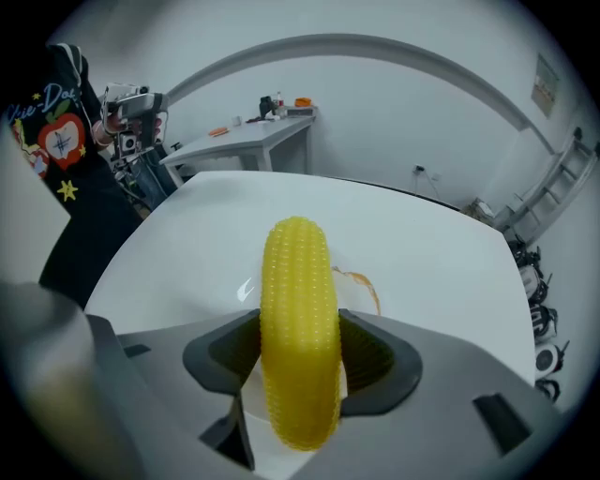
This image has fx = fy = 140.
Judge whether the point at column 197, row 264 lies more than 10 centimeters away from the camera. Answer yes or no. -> yes
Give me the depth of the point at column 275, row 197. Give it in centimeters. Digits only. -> 25.1
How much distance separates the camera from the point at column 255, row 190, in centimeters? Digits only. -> 26.7
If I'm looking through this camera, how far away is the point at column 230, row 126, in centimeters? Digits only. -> 118.6
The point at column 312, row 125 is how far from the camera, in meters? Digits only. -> 1.202
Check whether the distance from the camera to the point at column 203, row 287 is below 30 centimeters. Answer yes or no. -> yes
